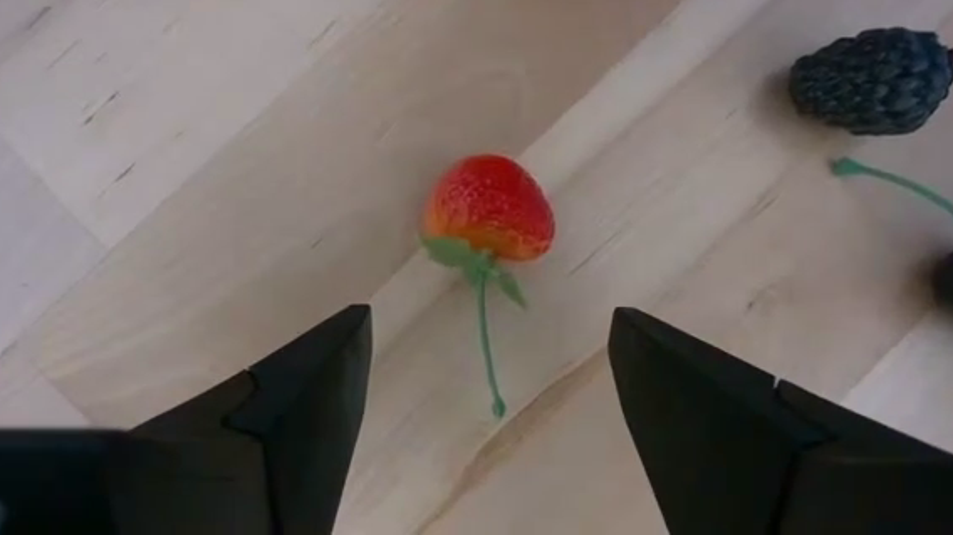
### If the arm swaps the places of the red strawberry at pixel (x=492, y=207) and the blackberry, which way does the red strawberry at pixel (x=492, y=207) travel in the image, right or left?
Right.

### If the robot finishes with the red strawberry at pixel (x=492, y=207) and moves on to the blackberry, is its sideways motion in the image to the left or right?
Right.

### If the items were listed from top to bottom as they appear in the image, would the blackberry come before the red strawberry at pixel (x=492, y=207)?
Yes.

